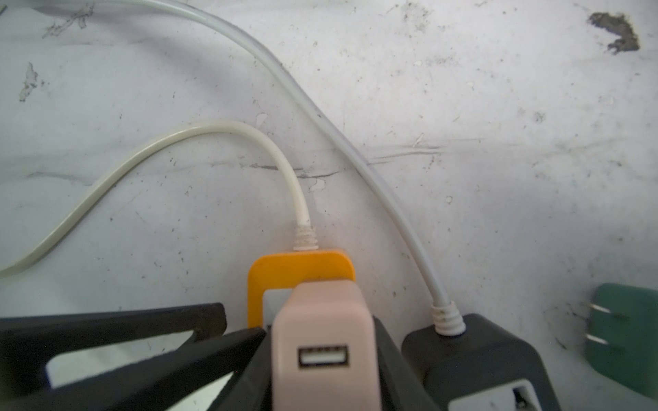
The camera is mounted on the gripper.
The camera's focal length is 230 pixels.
How far away does the point at <486, 21> sit from the point where this was shot in centimetres?
Answer: 15
I want to know how far the point at <383, 168> is from the camera. In centimetres, please.
Answer: 14
Judging from the image, how far is the point at <392, 162> from the point at <528, 362> in centimetres?
Answer: 10
The point at <540, 389> to the point at <486, 21>, how far in centimetres?
Answer: 19
Along the viewing direction, how far away is the point at <540, 389> in centimetres?
Answer: 9
closest to cam between the point at <148, 381> and the point at <392, 162>?
Answer: point at <148, 381>
What's the depth of the point at <528, 362> in this frame in centimetres?
Answer: 9
